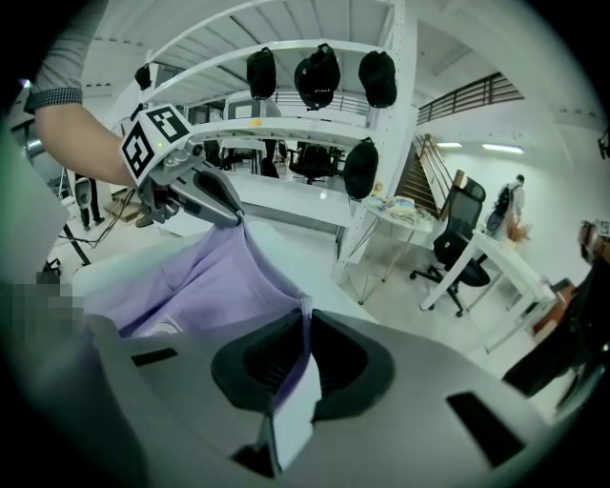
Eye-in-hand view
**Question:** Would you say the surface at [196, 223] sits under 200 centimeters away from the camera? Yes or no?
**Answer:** Yes.

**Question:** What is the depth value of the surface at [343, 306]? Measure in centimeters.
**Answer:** Roughly 23.5 centimeters.

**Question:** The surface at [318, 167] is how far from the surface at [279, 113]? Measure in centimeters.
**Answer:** Around 93.7 centimeters.

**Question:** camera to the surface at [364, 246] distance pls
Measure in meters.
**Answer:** Close to 1.230 meters.

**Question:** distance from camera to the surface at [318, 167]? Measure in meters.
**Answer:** Its depth is about 1.651 meters.

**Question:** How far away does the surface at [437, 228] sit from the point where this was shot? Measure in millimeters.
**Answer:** 2398 millimeters or so.

